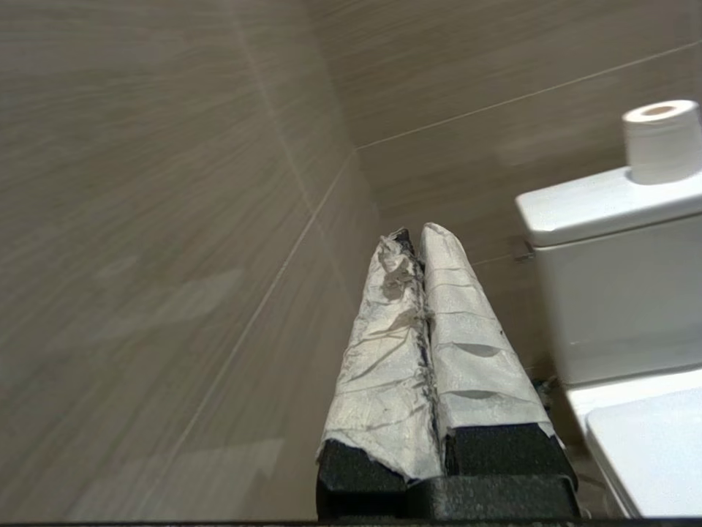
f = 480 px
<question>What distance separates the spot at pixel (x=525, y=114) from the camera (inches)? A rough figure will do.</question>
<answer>35 inches</answer>
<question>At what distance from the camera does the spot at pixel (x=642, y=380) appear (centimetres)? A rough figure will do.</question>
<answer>72 centimetres</answer>
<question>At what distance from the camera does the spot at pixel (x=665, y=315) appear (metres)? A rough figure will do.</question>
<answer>0.67 metres</answer>
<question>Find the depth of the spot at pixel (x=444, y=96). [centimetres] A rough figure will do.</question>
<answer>92 centimetres</answer>
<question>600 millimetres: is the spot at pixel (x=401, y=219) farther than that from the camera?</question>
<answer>yes</answer>
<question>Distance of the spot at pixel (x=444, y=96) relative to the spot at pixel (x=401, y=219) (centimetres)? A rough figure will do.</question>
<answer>27 centimetres</answer>
